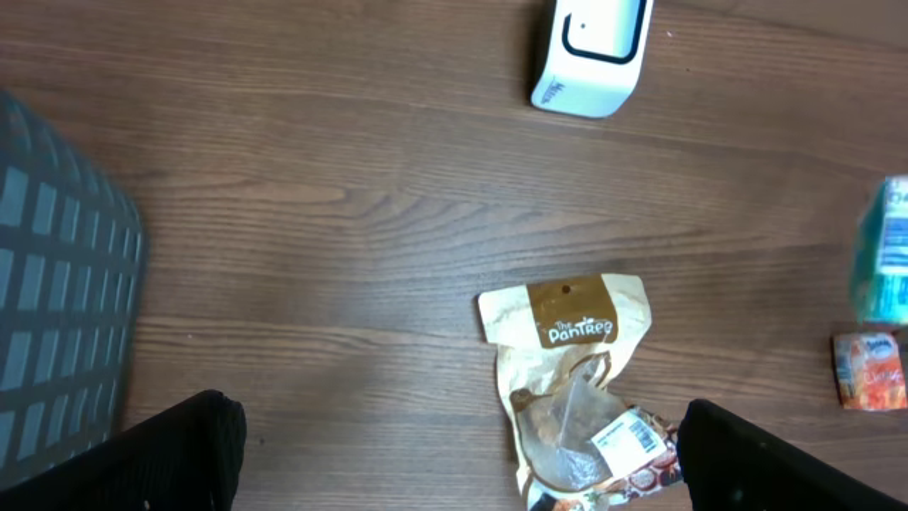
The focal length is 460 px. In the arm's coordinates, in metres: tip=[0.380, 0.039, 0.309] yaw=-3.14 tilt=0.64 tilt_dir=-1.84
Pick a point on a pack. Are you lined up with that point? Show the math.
Pack: pixel (886, 256)
Going straight down, the gripper lands at: (382, 352)
Gap right in the picture ≈ 0.269 m
Gap up in the picture ≈ 0.063 m
Picture right, in the arm's axes = (cos(yaw), sin(yaw)) = (cos(-3.14), sin(-3.14)) = (-1.000, -0.002)
Picture up, in the arm's axes = (-sin(yaw), cos(yaw)) = (0.002, -1.000)
Move = gap right · picture right + gap up · picture up = 0.269 · (-1.000, -0.002) + 0.063 · (0.002, -1.000) = (-0.269, -0.064) m
New position = tip + move = (0.380, 0.039) + (-0.269, -0.064) = (0.111, -0.025) m
Distance to move = √((-0.269)² + (-0.064)²) = 0.277 m
Lined up (within 0.02 m)? 0.277 ≥ 0.02, so no
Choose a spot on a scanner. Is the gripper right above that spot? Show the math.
Scanner: pixel (593, 53)
Going straight down, the gripper lands at: (382, 352)
Gap right in the picture ≈ 0.173 m
Gap up in the picture ≈ 0.265 m
Picture right, in the arm's axes = (cos(yaw), sin(yaw)) = (cos(-3.14), sin(-3.14)) = (-1.000, -0.002)
Picture up, in the arm's axes = (-sin(yaw), cos(yaw)) = (0.002, -1.000)
Move = gap right · picture right + gap up · picture up = 0.173 · (-1.000, -0.002) + 0.265 · (0.002, -1.000) = (-0.172, -0.265) m
New position = tip + move = (0.380, 0.039) + (-0.172, -0.265) = (0.208, -0.226) m
Distance to move = √((-0.172)² + (-0.265)²) = 0.316 m
Lined up (within 0.02 m)? 0.316 ≥ 0.02, so no
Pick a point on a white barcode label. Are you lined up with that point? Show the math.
White barcode label: pixel (629, 440)
Going straight down, the gripper lands at: (382, 352)
Gap right in the picture ≈ 0.195 m
Gap up in the picture ≈ -0.066 m
Picture right, in the arm's axes = (cos(yaw), sin(yaw)) = (cos(-3.14), sin(-3.14)) = (-1.000, -0.002)
Picture up, in the arm's axes = (-sin(yaw), cos(yaw)) = (0.002, -1.000)
Move = gap right · picture right + gap up · picture up = 0.195 · (-1.000, -0.002) + (-0.066) · (0.002, -1.000) = (-0.195, 0.066) m
New position = tip + move = (0.380, 0.039) + (-0.195, 0.066) = (0.185, 0.105) m
Distance to move = √((-0.195)² + 0.066²) = 0.206 m
Lined up (within 0.02 m)? 0.206 ≥ 0.02, so no
